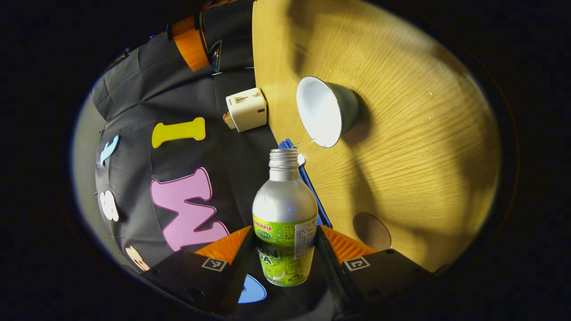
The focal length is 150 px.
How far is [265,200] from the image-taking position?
107 millimetres

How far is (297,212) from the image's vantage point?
0.101 metres

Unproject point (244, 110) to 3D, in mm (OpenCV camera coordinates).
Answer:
(-186, -252, 550)

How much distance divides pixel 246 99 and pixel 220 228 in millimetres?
612

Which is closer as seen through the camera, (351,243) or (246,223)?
(351,243)

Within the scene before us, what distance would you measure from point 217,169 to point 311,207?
54.3 cm

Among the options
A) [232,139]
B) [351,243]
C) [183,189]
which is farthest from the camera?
[232,139]

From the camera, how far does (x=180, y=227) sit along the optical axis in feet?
1.303

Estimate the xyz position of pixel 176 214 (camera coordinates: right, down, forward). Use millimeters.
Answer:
(-450, 235, 413)

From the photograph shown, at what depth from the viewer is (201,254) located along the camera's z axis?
0.068 meters

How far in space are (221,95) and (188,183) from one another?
60.9 centimetres

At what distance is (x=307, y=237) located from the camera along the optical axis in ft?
0.347

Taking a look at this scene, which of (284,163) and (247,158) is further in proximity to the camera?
(247,158)

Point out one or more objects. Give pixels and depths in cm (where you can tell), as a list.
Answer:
- round brown coaster [371, 231]
- green label [285, 247]: 10.0 cm
- teacup [325, 111]

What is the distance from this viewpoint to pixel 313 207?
111 millimetres

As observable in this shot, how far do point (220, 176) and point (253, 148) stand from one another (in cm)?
20.4

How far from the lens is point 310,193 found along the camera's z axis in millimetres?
117

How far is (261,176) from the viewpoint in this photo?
1.934ft
